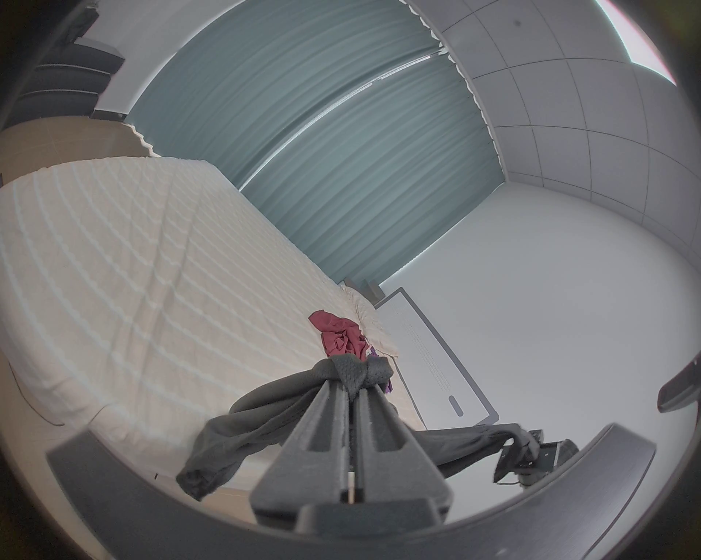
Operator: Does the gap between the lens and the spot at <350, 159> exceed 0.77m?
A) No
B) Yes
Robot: B)
